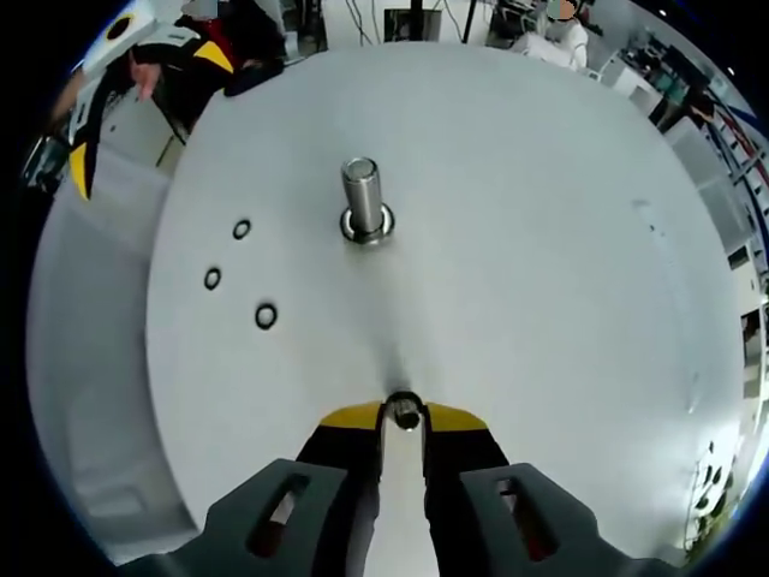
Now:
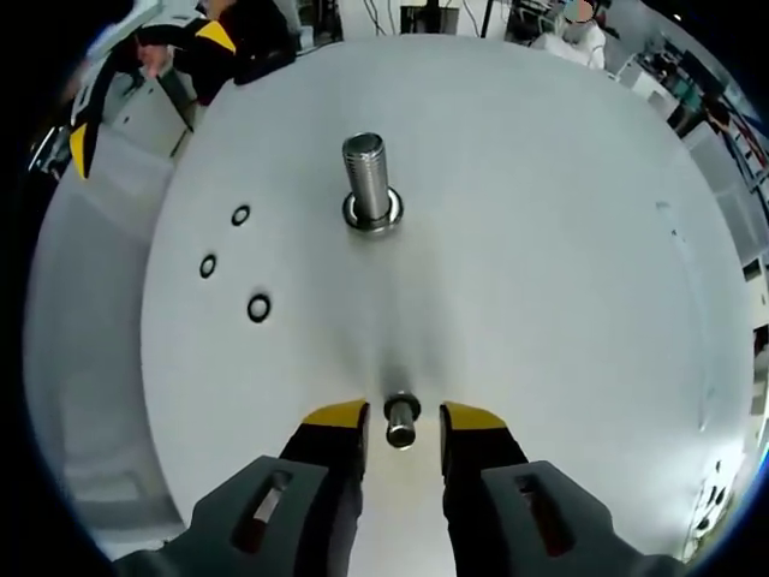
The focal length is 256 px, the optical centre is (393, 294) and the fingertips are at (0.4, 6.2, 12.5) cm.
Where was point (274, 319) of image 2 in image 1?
[280, 327]
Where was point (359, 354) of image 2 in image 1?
[360, 359]
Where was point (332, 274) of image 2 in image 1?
[332, 284]
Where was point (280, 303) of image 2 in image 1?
[285, 312]
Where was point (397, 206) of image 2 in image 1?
[389, 219]
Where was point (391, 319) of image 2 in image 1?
[387, 325]
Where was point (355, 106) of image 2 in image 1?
[346, 120]
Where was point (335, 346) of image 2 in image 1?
[338, 352]
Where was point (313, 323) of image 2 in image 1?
[316, 331]
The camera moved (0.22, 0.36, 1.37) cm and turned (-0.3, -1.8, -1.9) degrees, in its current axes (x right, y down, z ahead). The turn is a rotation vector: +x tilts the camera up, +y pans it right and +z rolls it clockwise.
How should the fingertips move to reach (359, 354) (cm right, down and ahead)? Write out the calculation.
In image 1: (360, 359)
Lens distortion: small
With the camera's turn undone = (360, 359) rotated by (0.3, 1.8, 1.9) degrees = (366, 356)
Parallax in x = 366 - 359 = 7 px, too small to triangulate
Depth by eye ~ 13.6 cm
Right of the camera = (x - centre x) * depth / focal length = (359 - 393) * 13.6 / 256 = -1.8 cm
Down from the camera = (y - centre y) * depth / focal length = (354 - 294) * 13.6 / 256 = 3.2 cm
From the fingertips = (right, down, depth) - fingertips = (-1.8, 3.2, 13.6) - (0.4, 6.2, 12.5) = (-2.2, -3.0, 1.1) cm
Between the fingers? no
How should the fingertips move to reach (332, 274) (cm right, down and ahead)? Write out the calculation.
In image 1: (332, 284)
Lens distortion: small
With the camera's turn undone = (332, 284) rotated by (0.3, 1.8, 1.9) degrees = (341, 281)
Parallax in x = 341 - 332 = 9 px, too small to triangulate
Depth by eye ~ 15.0 cm
Right of the camera = (x - centre x) * depth / focal length = (332 - 393) * 15.0 / 256 = -3.6 cm
Down from the camera = (y - centre y) * depth / focal length = (274 - 294) * 15.0 / 256 = -1.2 cm
From the fingertips = (right, down, depth) - fingertips = (-3.6, -1.2, 15.0) - (0.4, 6.2, 12.5) = (-4.0, -7.4, 2.5) cm
Between the fingers? no
